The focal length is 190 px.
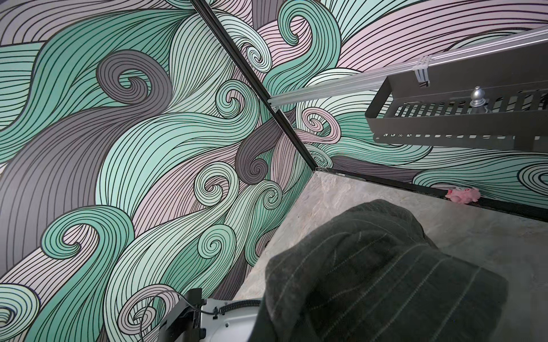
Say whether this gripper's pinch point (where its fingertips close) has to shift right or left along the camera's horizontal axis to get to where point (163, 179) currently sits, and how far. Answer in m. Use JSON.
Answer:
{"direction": "left", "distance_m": 0.375}

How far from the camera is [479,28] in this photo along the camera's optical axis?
1.031 feet

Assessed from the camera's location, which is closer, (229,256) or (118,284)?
(118,284)

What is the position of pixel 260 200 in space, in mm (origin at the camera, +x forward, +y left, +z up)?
(863, 89, -134)

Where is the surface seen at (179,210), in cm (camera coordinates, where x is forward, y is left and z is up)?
(65.7, 34.4, -13.4)

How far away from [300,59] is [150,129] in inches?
19.35

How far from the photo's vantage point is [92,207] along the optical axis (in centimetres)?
52.0

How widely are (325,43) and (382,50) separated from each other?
139 mm

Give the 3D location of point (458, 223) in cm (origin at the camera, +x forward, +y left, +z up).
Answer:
(50.7, -47.0, -13.6)

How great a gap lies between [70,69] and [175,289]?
682 mm

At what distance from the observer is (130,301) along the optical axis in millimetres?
602

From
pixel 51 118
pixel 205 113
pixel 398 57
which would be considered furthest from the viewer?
pixel 205 113

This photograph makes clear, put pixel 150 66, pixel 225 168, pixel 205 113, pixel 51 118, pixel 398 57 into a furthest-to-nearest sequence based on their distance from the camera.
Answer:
pixel 225 168 → pixel 205 113 → pixel 150 66 → pixel 51 118 → pixel 398 57

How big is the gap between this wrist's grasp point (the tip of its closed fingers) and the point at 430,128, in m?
0.342

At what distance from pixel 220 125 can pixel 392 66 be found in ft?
1.806

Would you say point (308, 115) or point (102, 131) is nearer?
point (102, 131)

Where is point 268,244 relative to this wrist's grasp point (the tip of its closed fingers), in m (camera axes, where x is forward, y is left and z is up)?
(0.732, 0.051, -0.257)

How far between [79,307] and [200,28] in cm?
84.0

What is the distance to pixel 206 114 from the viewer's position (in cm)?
67.4

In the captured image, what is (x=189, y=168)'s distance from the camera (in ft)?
2.168

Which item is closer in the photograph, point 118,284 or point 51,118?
point 51,118

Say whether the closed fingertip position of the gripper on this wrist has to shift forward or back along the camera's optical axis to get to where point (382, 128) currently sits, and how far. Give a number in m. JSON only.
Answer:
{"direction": "forward", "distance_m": 0.264}

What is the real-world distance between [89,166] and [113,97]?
184 mm

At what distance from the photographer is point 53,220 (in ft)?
1.562

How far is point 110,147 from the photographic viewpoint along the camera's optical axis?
0.529 metres

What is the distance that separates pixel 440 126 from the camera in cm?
29.9

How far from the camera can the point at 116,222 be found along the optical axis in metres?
0.555
